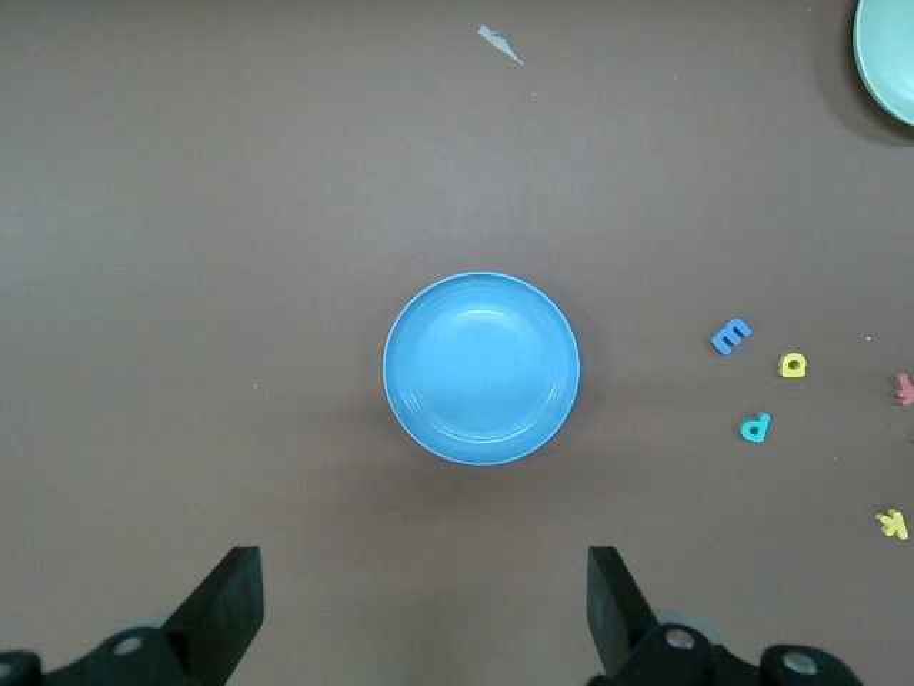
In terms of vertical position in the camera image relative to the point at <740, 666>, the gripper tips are further up.
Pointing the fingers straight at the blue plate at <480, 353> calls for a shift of 2.9 centimetres right and 2.2 centimetres up.
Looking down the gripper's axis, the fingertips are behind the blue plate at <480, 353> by 41.0 centimetres.
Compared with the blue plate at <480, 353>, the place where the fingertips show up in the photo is lower.
